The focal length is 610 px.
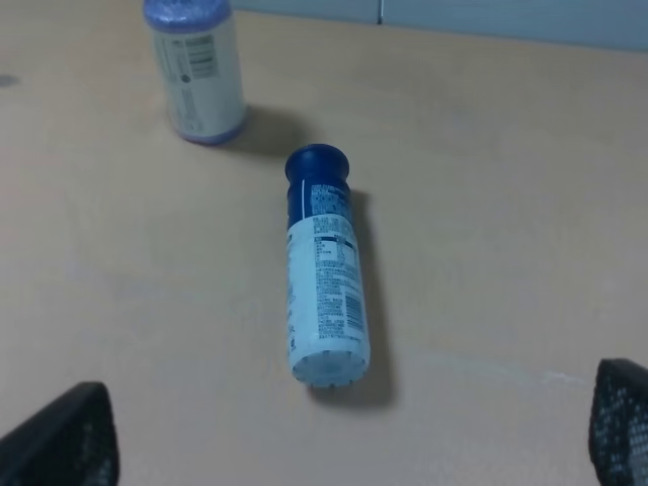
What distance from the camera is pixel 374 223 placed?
1.541 feet

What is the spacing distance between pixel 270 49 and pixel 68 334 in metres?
0.352

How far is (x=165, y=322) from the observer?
41.3cm

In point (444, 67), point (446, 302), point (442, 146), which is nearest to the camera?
point (446, 302)

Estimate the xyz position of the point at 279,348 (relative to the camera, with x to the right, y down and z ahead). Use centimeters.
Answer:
(-3.0, 6.8, 40.0)

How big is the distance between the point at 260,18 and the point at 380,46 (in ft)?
0.442

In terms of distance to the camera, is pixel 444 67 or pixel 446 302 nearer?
pixel 446 302

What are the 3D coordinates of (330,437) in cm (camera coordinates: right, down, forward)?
(0.3, 11.3, 36.1)

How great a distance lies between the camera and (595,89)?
0.575m

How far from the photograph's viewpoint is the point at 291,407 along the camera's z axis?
0.373 m

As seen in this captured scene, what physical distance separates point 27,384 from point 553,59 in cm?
53.3

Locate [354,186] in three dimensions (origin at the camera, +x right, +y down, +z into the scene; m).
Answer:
(0.023, -0.046, 0.495)

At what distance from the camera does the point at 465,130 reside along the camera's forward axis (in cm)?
54.0

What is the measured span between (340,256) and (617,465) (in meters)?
0.300

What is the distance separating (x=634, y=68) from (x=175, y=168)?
1.444ft

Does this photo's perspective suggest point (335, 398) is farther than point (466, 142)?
No

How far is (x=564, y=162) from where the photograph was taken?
511 mm

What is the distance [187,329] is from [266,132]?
205mm

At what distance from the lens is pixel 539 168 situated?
0.507 m

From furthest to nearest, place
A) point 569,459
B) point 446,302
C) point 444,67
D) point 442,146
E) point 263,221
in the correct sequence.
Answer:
point 444,67 > point 442,146 > point 263,221 > point 446,302 > point 569,459

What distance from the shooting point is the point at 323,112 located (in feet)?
1.825

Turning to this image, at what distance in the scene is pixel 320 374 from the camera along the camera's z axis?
37.1 centimetres

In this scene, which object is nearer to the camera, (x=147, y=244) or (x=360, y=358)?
(x=360, y=358)
